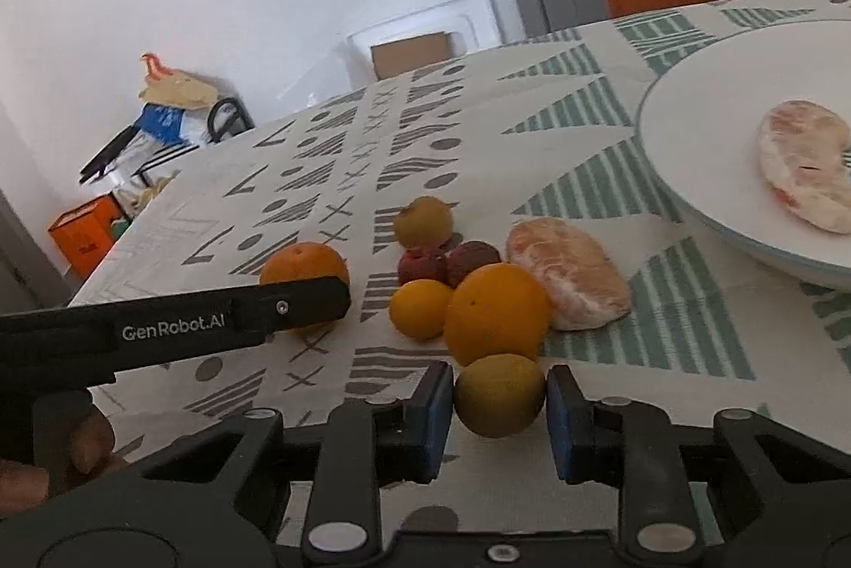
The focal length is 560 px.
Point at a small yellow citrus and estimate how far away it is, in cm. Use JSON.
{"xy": [420, 309], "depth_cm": 21.3}
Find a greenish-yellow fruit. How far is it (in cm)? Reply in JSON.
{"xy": [498, 395], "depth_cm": 12.5}
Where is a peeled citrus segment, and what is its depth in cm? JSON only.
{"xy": [570, 283], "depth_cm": 19.8}
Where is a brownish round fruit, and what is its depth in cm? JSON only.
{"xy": [424, 220], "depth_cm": 25.5}
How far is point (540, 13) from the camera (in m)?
1.574
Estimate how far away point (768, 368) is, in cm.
16.3
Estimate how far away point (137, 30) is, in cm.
157.8
